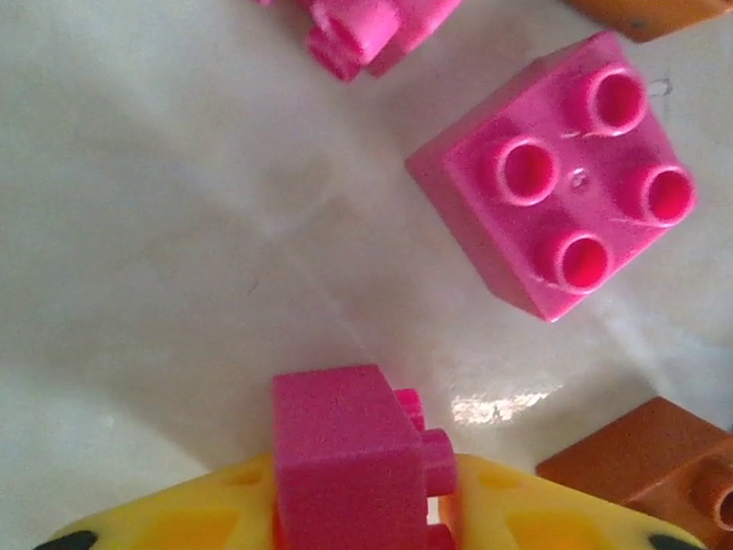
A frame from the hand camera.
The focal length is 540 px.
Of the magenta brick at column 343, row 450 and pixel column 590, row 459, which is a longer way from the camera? pixel column 590, row 459
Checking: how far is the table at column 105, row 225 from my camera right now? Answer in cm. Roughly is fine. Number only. 9
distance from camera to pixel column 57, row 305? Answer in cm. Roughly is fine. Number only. 9
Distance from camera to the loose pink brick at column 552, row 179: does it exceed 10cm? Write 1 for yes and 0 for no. 0
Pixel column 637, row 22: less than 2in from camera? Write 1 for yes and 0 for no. 0
